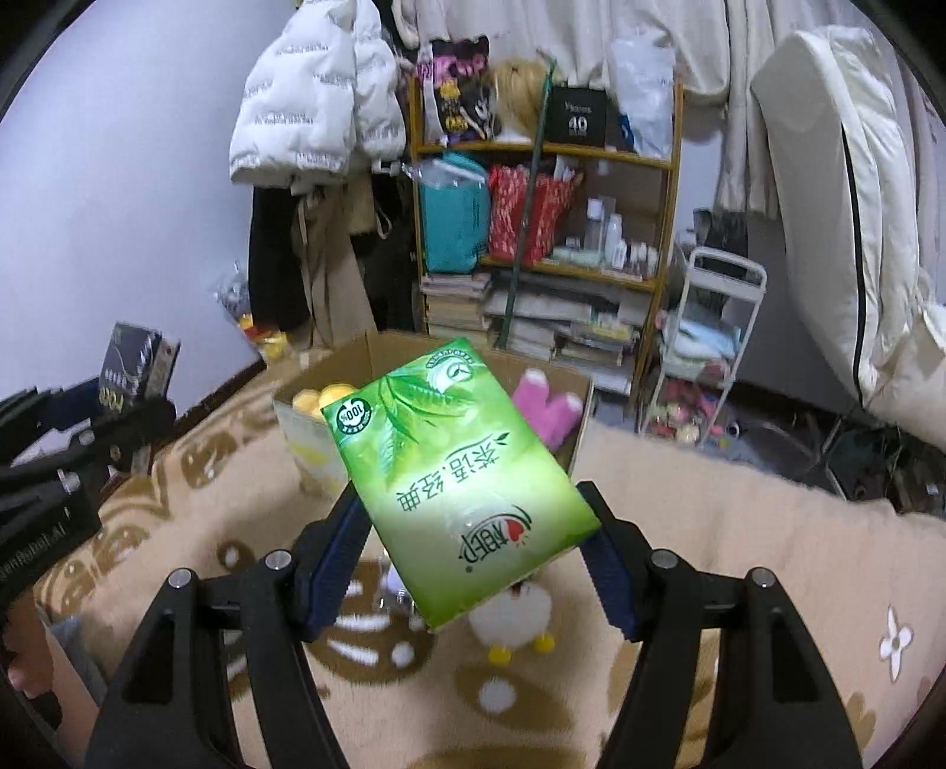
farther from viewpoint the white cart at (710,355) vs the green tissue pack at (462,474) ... The white cart.
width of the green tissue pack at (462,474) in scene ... 5.0 cm.
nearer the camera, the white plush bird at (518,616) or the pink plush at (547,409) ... The white plush bird.
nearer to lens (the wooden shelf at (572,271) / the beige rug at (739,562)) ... The beige rug.
